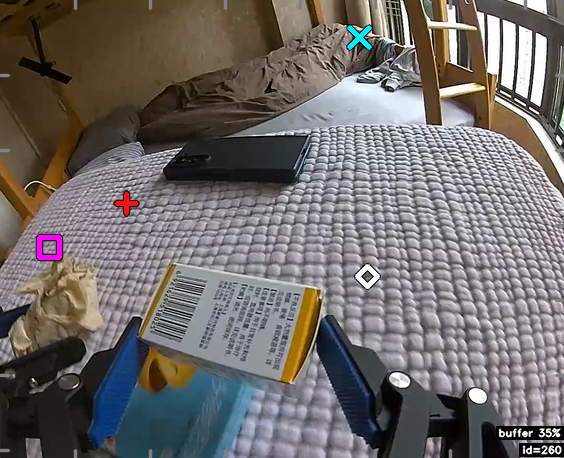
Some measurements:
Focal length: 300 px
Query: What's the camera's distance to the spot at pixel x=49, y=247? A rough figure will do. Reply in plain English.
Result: The spot at pixel x=49, y=247 sits about 29 cm away.
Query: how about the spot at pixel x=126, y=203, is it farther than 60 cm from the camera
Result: no
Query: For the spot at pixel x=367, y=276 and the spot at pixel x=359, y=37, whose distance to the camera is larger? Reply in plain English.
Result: The spot at pixel x=359, y=37 is the more distant one.
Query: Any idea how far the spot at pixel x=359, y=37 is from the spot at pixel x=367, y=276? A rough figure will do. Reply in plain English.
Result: 195 cm
